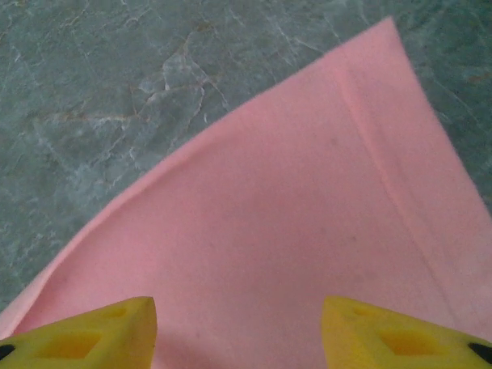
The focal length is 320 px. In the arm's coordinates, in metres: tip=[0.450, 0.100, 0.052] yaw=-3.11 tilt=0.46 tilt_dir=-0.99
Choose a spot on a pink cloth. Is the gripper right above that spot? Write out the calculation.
Pink cloth: pixel (329, 188)
Going straight down, the gripper lands at: (257, 277)
Error right in the image ≈ 0.026 m
Error up in the image ≈ 0.035 m
Image right, in the arm's axes = (cos(yaw), sin(yaw)) = (cos(-3.11), sin(-3.11)) = (-1.000, -0.032)
Image up, in the arm's axes = (-sin(yaw), cos(yaw)) = (0.032, -1.000)
Move = error right × image right + error up × image up = 0.026 × (-1.000, -0.032) + 0.035 × (0.032, -1.000) = (-0.025, -0.036) m
New position = tip + move = (0.450, 0.100) + (-0.025, -0.036) = (0.425, 0.064) m
Length of the move = √((-0.025)² + (-0.036)²) = 0.044 m
Lined up (within 0.02 m)? 0.044 ≥ 0.02, so no
